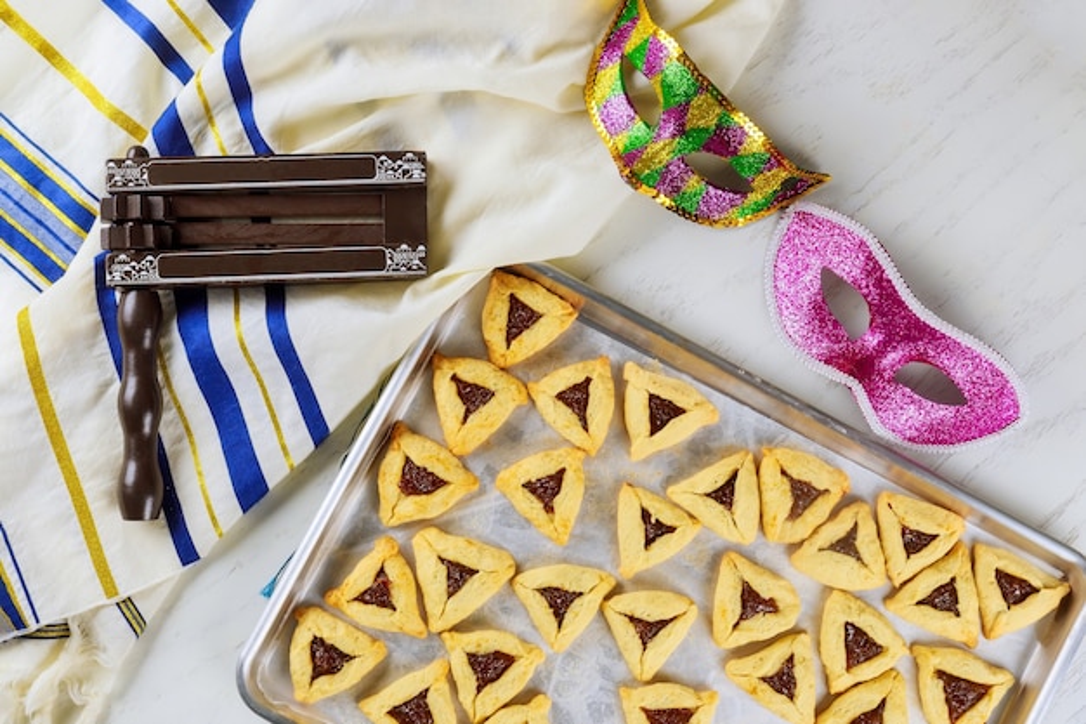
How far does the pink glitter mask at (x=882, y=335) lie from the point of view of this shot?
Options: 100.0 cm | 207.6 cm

100.0 cm

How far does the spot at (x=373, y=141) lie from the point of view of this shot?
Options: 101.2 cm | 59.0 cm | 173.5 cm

101.2 cm

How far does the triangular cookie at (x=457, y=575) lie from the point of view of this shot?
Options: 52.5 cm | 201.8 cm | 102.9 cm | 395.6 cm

102.9 cm

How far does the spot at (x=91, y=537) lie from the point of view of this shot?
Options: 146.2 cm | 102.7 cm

102.7 cm

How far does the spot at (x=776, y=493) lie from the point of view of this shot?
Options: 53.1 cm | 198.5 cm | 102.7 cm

102.7 cm

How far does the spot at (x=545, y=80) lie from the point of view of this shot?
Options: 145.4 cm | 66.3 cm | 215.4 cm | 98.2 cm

98.2 cm

